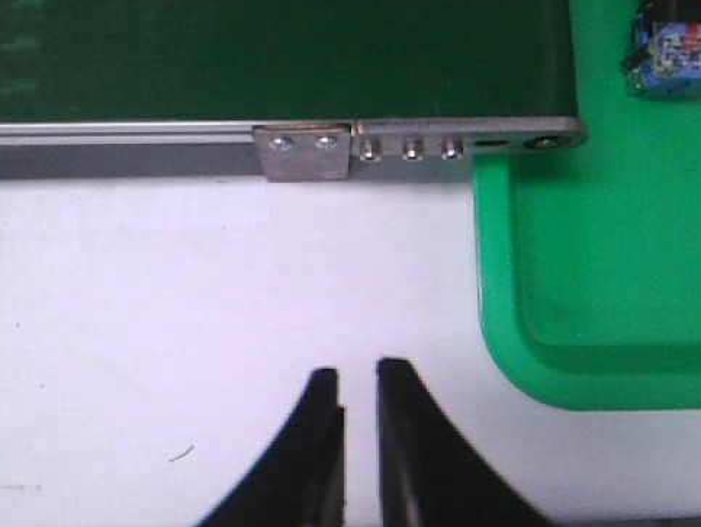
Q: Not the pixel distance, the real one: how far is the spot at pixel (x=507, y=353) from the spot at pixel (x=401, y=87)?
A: The distance is about 107 mm.
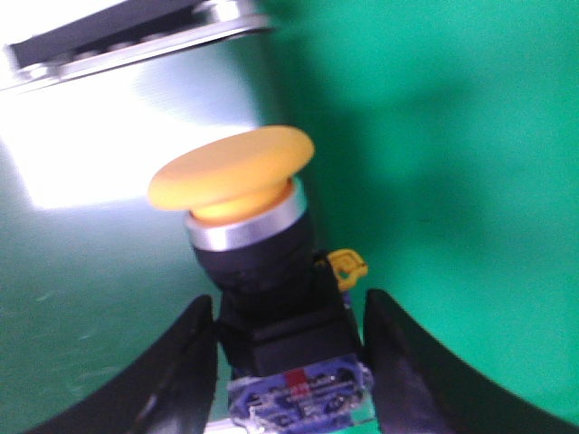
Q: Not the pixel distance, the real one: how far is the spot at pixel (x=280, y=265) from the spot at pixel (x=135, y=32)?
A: The distance is about 129 mm.
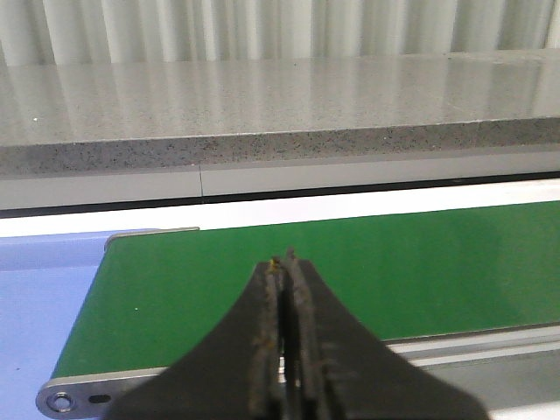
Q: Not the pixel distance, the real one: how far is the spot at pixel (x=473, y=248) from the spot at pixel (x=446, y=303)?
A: The distance is about 76 mm.
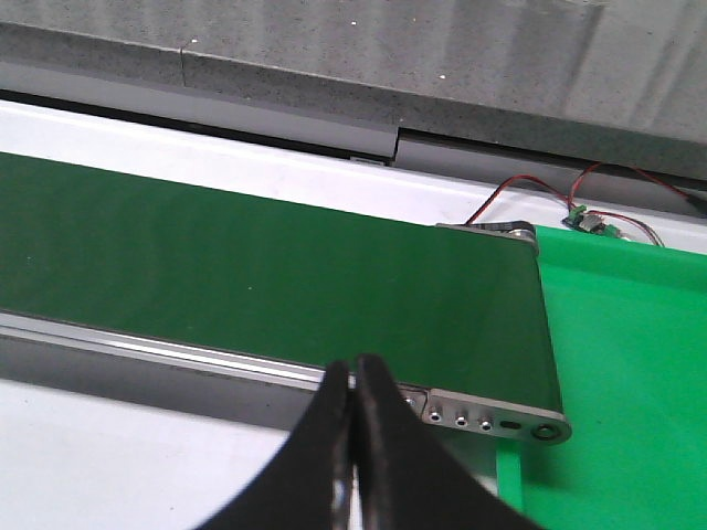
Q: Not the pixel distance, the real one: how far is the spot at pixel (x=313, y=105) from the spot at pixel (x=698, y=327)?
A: The distance is about 399 mm.
